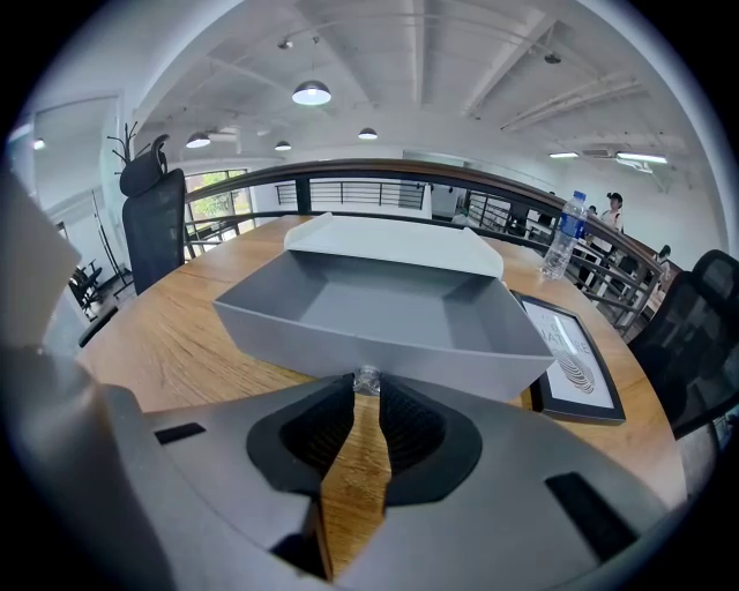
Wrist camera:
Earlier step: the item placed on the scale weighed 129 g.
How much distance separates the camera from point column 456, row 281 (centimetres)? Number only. 19.9
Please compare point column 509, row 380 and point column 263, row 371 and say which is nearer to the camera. point column 509, row 380
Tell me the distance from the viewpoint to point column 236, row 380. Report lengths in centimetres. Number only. 12.1
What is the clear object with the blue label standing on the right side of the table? A plastic water bottle.
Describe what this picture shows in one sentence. A gripper is held over a wooden table with an open grey box, a framed picture and a plastic bottle on it, in a bright office-like room with black chairs, hanging lamps and a railing.
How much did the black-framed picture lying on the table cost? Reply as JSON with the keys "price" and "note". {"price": null, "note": "The photo can't show what the framed picture cost."}
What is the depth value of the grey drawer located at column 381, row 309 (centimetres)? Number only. 18.6
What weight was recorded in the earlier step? The recorded weight was 129 g.
